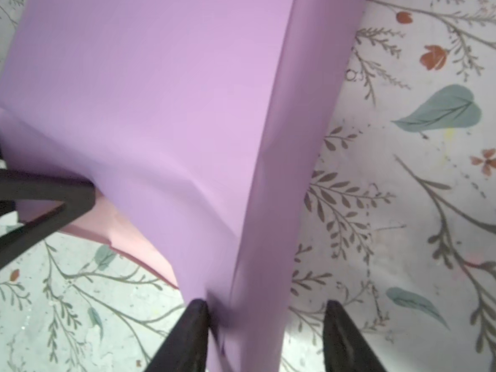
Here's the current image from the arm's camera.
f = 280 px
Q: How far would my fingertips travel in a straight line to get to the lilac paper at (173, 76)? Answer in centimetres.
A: 8.2
